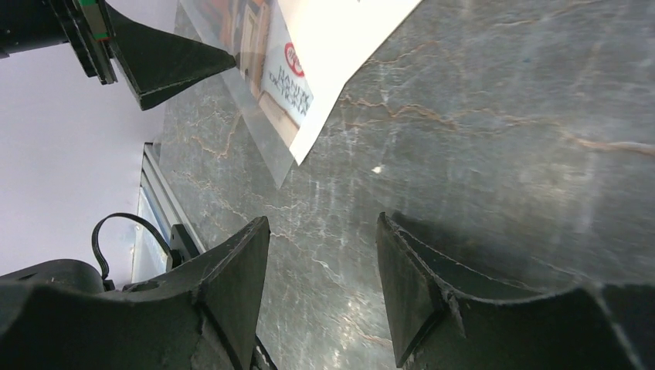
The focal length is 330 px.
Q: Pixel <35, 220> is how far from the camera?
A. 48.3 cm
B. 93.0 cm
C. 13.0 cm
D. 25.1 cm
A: A
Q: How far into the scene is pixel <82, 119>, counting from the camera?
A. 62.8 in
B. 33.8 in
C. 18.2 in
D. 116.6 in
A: C
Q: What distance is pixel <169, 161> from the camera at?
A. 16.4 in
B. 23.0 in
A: A
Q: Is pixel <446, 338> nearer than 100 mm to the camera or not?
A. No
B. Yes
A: B
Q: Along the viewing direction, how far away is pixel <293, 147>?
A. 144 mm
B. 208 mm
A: B
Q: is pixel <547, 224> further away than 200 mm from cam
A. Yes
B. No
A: B
